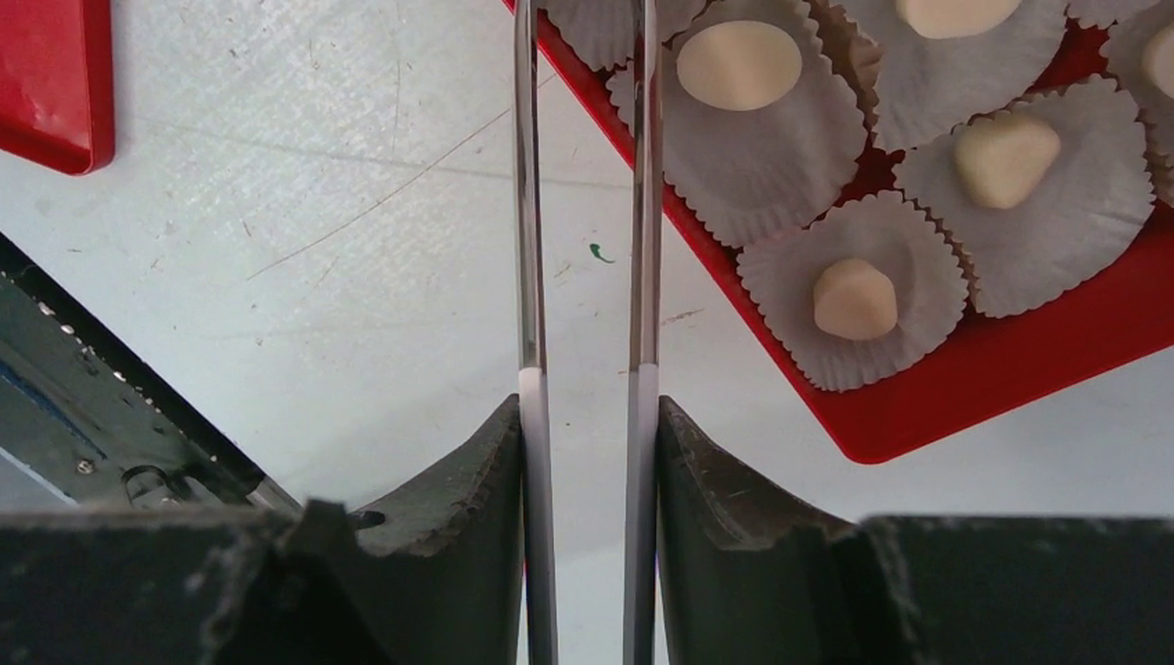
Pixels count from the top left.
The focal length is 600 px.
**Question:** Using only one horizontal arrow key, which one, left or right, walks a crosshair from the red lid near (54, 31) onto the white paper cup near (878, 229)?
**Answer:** Right

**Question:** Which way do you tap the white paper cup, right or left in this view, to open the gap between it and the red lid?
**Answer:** Right

